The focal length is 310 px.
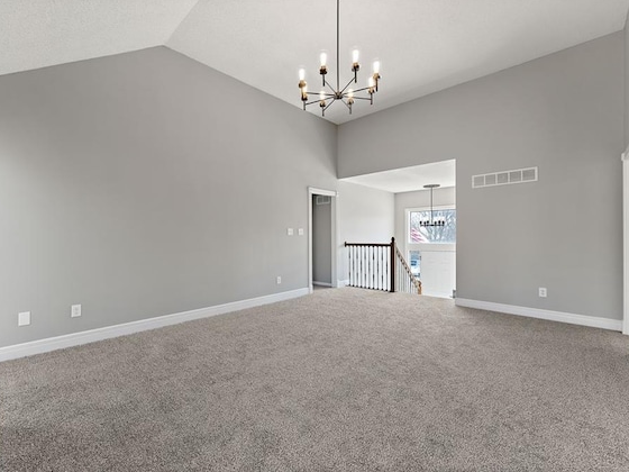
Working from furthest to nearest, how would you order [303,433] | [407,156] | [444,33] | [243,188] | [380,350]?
[407,156] → [243,188] → [444,33] → [380,350] → [303,433]

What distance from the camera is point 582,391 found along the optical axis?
7.98ft

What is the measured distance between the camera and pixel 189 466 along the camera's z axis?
61.5 inches

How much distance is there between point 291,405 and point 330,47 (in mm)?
4142

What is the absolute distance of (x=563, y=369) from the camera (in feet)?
9.28

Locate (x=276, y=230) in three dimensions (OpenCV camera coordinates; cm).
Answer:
(-70, -9, 561)

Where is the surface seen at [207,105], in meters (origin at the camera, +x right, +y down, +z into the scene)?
(-1.62, -1.96, 4.53)

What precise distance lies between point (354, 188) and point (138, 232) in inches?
202

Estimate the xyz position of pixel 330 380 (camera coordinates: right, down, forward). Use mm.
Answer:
(124, 1175, 2529)

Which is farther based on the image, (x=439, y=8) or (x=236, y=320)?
(x=236, y=320)

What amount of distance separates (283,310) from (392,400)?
2.80 meters

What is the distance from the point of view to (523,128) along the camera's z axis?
468cm

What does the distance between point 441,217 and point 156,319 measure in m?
7.76

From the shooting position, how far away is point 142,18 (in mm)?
3066

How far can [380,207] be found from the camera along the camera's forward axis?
872 centimetres

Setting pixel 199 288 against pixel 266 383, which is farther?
pixel 199 288

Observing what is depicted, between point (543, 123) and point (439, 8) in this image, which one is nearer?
point (439, 8)

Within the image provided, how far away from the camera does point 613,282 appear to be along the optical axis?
4.07 metres

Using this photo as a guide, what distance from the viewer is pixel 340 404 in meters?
2.18

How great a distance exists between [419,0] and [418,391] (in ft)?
12.3

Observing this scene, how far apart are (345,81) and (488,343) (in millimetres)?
4150

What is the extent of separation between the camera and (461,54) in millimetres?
4380

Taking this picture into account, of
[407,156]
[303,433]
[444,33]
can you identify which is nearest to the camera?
[303,433]
